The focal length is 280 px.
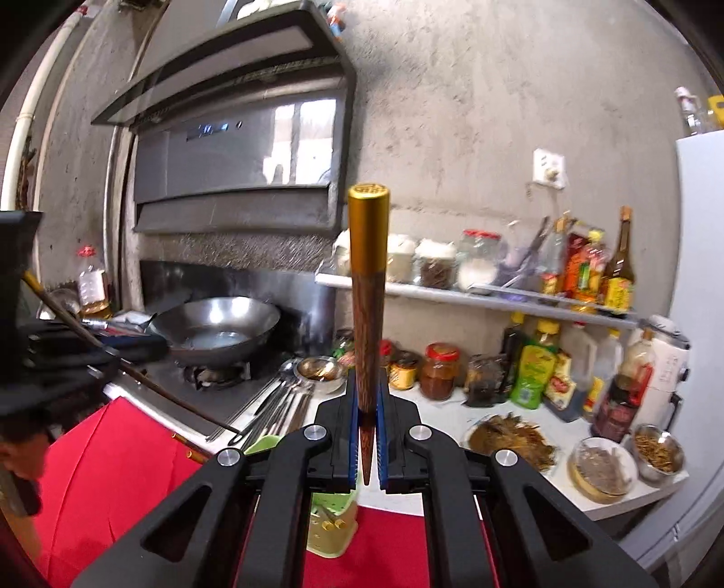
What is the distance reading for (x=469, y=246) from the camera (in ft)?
1.820

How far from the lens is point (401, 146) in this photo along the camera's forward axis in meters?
0.603

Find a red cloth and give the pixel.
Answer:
[113,461]

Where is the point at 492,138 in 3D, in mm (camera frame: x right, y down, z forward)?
(312, -422, 542)

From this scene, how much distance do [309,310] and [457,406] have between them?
47.8cm

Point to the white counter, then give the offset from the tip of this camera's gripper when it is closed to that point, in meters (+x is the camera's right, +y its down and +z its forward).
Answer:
(451, 407), offset (0.214, 0.208, 0.514)

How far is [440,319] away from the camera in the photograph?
0.701 metres

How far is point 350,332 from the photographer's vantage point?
0.741 m

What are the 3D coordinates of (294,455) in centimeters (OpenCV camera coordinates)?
(-1.9, 3.9, 6.5)

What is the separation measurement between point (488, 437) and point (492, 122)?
28.85 inches

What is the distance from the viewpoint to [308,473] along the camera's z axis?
63 millimetres

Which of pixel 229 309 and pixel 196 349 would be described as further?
pixel 229 309

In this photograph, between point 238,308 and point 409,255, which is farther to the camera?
point 238,308

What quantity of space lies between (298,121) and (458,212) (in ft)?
1.520

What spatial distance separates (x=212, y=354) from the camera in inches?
20.02

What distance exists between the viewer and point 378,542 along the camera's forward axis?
0.294 metres

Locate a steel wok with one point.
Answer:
[217,329]

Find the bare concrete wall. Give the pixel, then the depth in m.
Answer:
[476, 113], 0.531 m

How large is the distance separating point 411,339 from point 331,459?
2.230 ft

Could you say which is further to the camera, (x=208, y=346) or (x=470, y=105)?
(x=208, y=346)

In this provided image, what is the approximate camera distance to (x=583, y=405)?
54.8 cm

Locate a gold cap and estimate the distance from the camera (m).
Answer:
(369, 232), 0.048 m

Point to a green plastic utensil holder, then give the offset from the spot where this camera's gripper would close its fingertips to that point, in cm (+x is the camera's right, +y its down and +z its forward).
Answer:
(331, 525), offset (-2.5, 11.6, 2.4)
